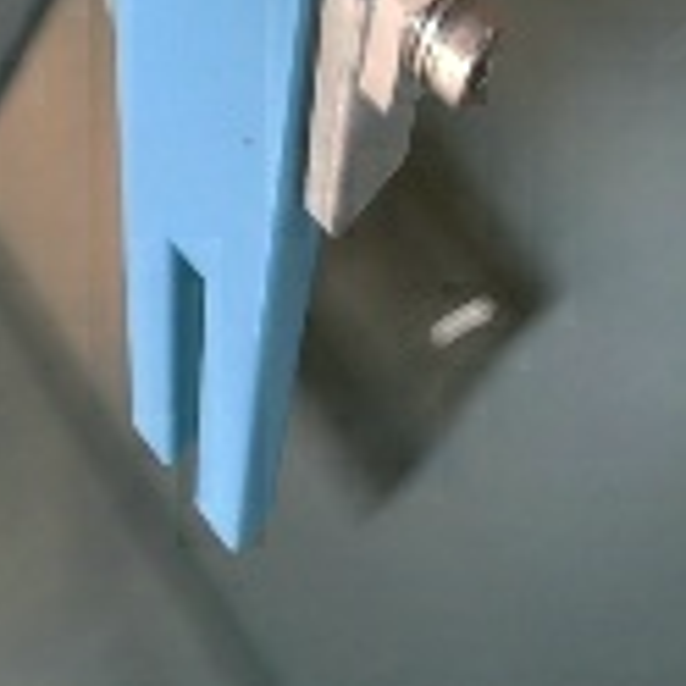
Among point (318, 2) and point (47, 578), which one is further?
point (47, 578)

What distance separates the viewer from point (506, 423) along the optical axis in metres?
0.430

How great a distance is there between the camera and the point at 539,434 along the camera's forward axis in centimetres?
42.6

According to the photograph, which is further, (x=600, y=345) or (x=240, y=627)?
(x=240, y=627)

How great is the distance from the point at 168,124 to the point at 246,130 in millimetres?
20

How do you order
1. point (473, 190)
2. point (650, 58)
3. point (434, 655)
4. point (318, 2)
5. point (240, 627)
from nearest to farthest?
point (318, 2) → point (650, 58) → point (473, 190) → point (434, 655) → point (240, 627)

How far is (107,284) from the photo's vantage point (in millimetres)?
494

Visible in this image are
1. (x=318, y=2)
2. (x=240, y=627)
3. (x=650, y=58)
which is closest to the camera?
(x=318, y=2)

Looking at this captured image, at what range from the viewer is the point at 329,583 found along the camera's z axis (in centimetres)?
47.1

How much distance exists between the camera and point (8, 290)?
1.675ft

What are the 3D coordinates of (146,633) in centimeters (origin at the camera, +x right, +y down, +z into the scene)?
(-10.8, 12.0, 47.5)

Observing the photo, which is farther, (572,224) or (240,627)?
(240,627)

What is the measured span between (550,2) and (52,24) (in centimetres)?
27.9

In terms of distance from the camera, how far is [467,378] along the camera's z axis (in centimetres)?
42.5

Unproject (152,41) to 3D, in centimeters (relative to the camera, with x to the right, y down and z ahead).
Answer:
(-3.0, -3.6, 13.1)

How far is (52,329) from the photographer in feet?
1.676

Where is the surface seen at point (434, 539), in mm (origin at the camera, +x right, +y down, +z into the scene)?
(43, 72, 448)

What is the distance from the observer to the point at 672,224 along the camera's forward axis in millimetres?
395

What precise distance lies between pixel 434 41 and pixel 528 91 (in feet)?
1.053

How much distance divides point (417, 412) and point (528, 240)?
81 millimetres

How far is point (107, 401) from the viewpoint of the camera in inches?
19.85

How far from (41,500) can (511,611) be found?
0.255 m
